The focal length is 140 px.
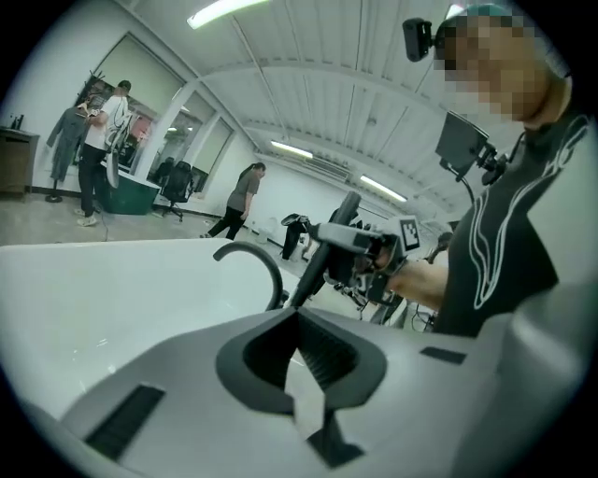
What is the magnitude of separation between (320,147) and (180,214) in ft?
10.285

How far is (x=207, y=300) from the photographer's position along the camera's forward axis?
34.57 inches

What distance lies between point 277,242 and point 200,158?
9.986ft

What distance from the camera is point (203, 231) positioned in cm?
244.3

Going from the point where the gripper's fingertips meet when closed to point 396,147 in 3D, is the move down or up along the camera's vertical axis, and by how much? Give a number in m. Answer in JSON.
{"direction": "up", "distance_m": 1.542}

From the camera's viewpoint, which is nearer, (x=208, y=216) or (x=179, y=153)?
(x=179, y=153)

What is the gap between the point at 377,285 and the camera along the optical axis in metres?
0.194

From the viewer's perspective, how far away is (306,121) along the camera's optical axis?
2.210 m

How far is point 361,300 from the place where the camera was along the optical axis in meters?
2.653

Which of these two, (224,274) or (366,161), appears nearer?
(224,274)

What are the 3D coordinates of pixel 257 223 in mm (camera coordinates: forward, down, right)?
(4297, -511, -1216)

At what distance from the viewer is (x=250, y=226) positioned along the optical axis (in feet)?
14.036

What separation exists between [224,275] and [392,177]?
10.261 feet

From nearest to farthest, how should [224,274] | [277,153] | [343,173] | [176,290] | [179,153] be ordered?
[176,290], [224,274], [179,153], [343,173], [277,153]

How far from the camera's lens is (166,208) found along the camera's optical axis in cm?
216.7

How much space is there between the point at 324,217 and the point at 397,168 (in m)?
2.194

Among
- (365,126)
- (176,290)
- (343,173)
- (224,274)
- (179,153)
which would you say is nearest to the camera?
(176,290)

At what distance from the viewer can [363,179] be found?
8.873 ft

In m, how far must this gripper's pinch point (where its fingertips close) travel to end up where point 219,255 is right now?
0.275

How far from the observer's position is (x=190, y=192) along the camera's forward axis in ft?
7.785

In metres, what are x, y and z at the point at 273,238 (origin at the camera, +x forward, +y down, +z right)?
(4.086, -0.039, -0.674)

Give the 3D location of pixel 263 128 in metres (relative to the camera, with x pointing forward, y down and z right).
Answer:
(2.725, -2.602, -0.750)

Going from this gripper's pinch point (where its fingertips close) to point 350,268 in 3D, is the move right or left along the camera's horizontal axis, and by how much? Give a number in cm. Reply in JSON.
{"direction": "right", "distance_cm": 8.4}

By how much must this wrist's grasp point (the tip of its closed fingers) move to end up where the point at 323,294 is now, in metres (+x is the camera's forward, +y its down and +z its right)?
(2.256, 0.917, 0.478)

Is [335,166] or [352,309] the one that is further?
[335,166]

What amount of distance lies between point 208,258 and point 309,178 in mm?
3784

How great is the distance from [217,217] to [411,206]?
18.009 ft
